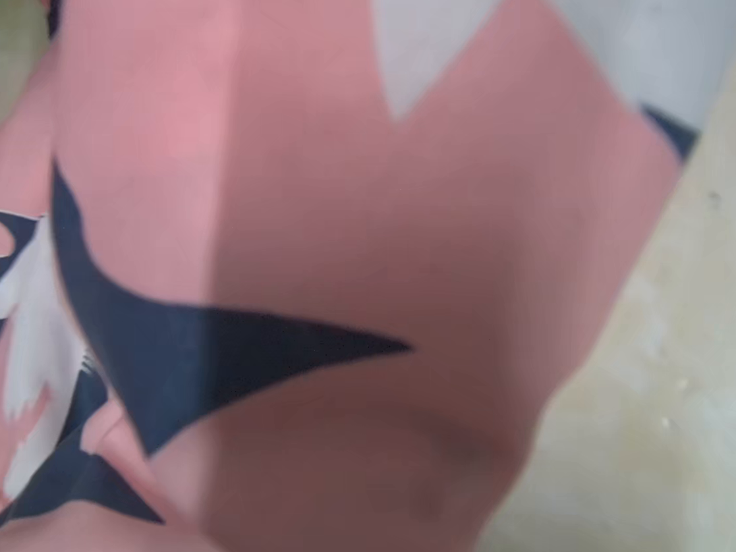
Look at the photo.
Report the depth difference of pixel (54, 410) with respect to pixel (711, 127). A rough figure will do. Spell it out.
six centimetres
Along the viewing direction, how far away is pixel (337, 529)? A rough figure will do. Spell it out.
eight centimetres
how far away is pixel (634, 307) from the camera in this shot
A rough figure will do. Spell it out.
ten centimetres
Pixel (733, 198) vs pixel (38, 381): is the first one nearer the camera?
yes
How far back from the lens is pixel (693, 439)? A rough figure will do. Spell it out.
nine centimetres
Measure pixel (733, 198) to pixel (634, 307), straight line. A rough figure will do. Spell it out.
three centimetres
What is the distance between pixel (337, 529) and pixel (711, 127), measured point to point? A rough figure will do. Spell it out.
ten centimetres
